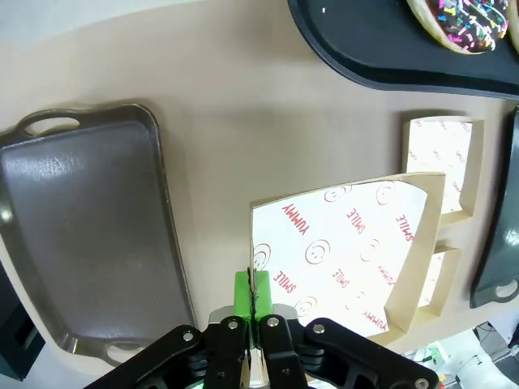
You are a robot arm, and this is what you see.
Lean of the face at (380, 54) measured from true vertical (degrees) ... 90°
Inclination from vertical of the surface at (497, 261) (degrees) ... 89°
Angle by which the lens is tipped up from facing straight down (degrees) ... 21°
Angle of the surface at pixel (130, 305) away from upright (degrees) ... 90°
